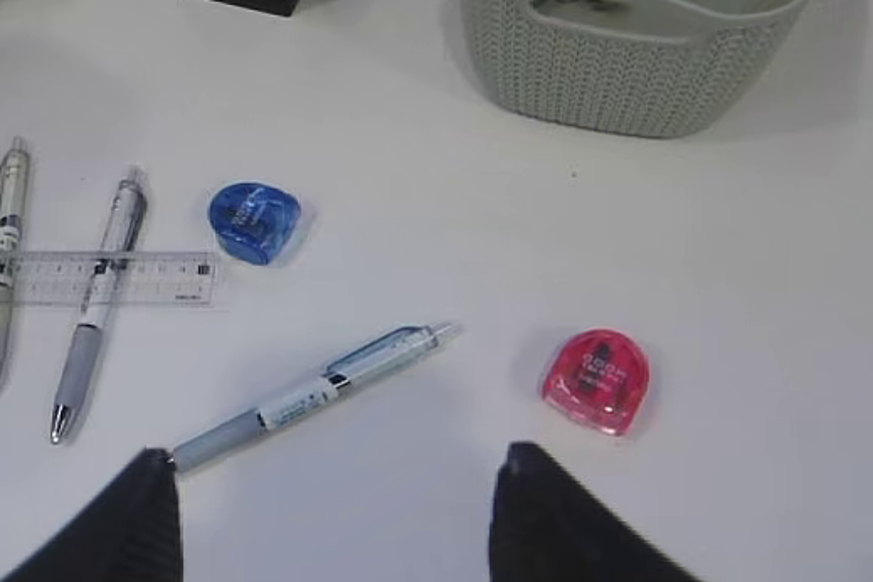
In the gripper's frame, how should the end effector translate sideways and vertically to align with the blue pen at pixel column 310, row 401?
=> To line the gripper up with the blue pen at pixel column 310, row 401 in its own frame, it should move 5 mm left and 112 mm down.
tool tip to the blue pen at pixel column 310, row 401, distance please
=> The blue pen at pixel column 310, row 401 is located 230 mm from the end effector's fingertips.
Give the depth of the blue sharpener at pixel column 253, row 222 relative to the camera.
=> The distance between the lens and the blue sharpener at pixel column 253, row 222 is 388 mm.
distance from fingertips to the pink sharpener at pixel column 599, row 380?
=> The distance from the fingertips to the pink sharpener at pixel column 599, row 380 is 237 mm.
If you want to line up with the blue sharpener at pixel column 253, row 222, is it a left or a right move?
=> In this image, the blue sharpener at pixel column 253, row 222 sits on the gripper's left.
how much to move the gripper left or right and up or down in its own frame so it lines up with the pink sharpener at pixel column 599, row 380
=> The in-plane displacement from the gripper axis to the pink sharpener at pixel column 599, row 380 amounts to 112 mm right and 96 mm down.
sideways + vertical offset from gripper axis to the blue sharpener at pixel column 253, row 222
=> To center the blue sharpener at pixel column 253, row 222 on the tool axis, the gripper moves 31 mm left and 56 mm down.
